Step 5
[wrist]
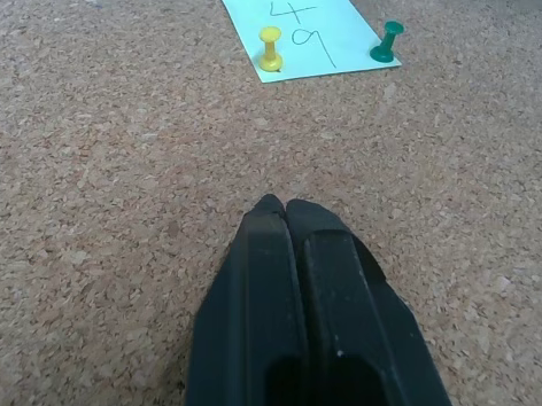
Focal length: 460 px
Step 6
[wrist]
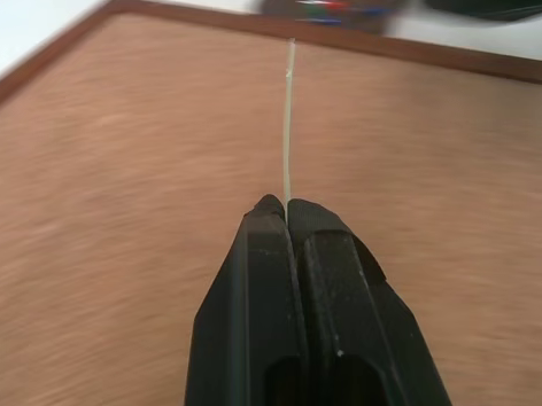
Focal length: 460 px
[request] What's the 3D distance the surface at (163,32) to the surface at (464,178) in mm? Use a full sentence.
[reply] The surface at (163,32) and the surface at (464,178) sit about 203 mm from each other.
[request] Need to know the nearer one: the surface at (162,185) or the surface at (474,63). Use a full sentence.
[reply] Depth-wise, of the surface at (162,185) and the surface at (474,63), the nearer is the surface at (162,185).
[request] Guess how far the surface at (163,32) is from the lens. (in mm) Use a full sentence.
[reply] In camera coordinates, the surface at (163,32) has a depth of 284 mm.
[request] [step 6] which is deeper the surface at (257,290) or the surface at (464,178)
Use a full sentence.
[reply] Between the surface at (257,290) and the surface at (464,178), the more distant from the lens is the surface at (464,178).
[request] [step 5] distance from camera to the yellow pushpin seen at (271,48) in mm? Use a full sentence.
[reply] Seen from the camera, the yellow pushpin seen at (271,48) lies at a depth of 140 mm.
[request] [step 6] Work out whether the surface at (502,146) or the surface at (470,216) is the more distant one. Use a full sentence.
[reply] Of the pair the surface at (502,146) and the surface at (470,216), the one farther out is the surface at (502,146).
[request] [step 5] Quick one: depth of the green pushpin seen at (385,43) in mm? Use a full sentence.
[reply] The distance between the lens and the green pushpin seen at (385,43) is 153 mm.
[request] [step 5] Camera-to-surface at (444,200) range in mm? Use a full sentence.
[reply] The z-distance from the camera to the surface at (444,200) is 122 mm.
